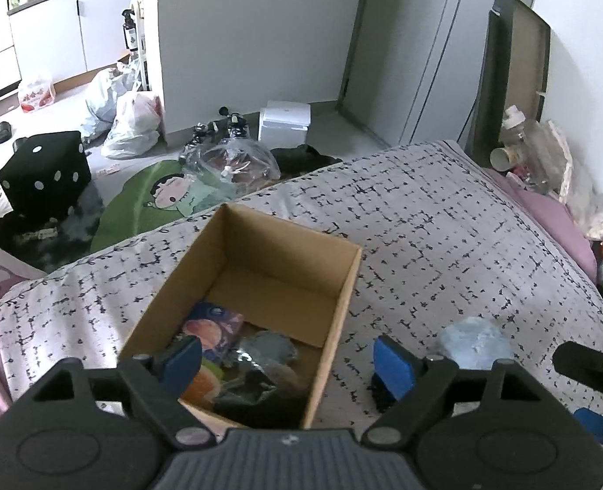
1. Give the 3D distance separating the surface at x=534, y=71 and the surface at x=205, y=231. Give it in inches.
41.0 in.
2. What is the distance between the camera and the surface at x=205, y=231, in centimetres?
30.6 cm.
